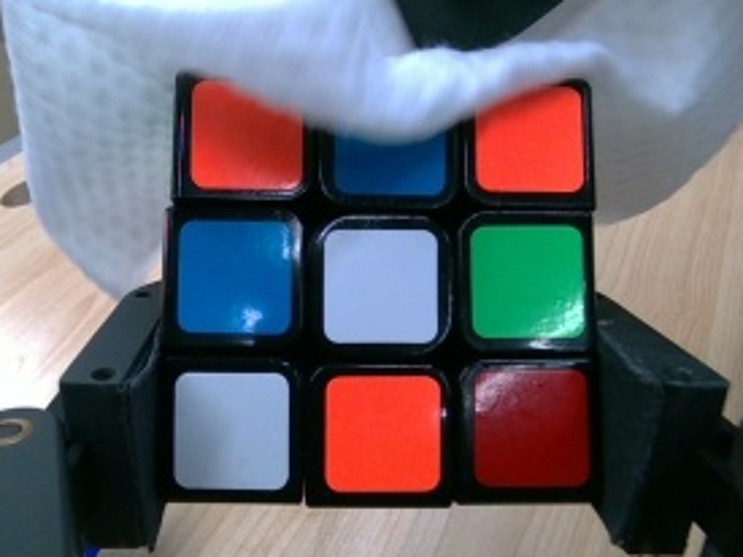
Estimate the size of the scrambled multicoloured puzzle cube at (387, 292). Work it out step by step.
True size ≈ 5.8 cm
Endpoints: (165, 288), (592, 297)
Size in the image = √((592 - 165)² + (297 - 288)²) = 427 px
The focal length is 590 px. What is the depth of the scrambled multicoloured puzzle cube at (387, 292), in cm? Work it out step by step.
Depth = focal length · true size / size in the image = 590 · 5.8 / 427 = 8.0 cm
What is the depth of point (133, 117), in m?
0.109
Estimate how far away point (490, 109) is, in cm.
8.2
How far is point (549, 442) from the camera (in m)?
0.077
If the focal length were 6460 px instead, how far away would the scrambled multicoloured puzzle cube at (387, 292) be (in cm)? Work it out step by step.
Depth = focal length · true size / size in the image = 6460 · 5.8 / 427 = 87.7 cm
